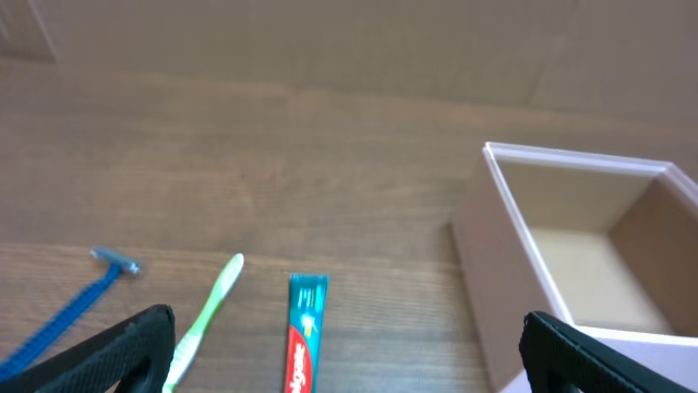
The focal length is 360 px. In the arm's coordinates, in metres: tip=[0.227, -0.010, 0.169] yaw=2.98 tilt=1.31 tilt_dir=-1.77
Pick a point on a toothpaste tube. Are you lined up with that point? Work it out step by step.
Toothpaste tube: pixel (309, 285)
Spot straight below the gripper: below the image
Gap right in the image: about -0.012 m
Gap up in the image: about 0.132 m
Image right, in the arm's axes = (cos(yaw), sin(yaw)) = (cos(2.98), sin(2.98)) = (-0.987, 0.161)
Image up, in the arm's axes = (-sin(yaw), cos(yaw)) = (-0.161, -0.987)
Move = gap right * image right + gap up * image up = -0.012 * (-0.987, 0.161) + 0.132 * (-0.161, -0.987) = (-0.009, -0.132) m
New position = tip + move = (0.227, -0.010) + (-0.009, -0.132) = (0.218, -0.142) m
Distance to move = sqrt((-0.009)^2 + (-0.132)^2) = 0.132 m
Lined up (within 0.02 m)? 0.132 >= 0.02, so no
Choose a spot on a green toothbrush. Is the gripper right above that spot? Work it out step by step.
Green toothbrush: pixel (185, 350)
Spot straight below the gripper: below the image
Gap right in the image: about -0.095 m
Gap up in the image: about 0.068 m
Image right, in the arm's axes = (cos(yaw), sin(yaw)) = (cos(2.98), sin(2.98)) = (-0.987, 0.161)
Image up, in the arm's axes = (-sin(yaw), cos(yaw)) = (-0.161, -0.987)
Move = gap right * image right + gap up * image up = -0.095 * (-0.987, 0.161) + 0.068 * (-0.161, -0.987) = (0.083, -0.082) m
New position = tip + move = (0.227, -0.010) + (0.083, -0.082) = (0.310, -0.092) m
Distance to move = sqrt(0.083^2 + (-0.082)^2) = 0.117 m
Lined up (within 0.02 m)? 0.117 >= 0.02, so no
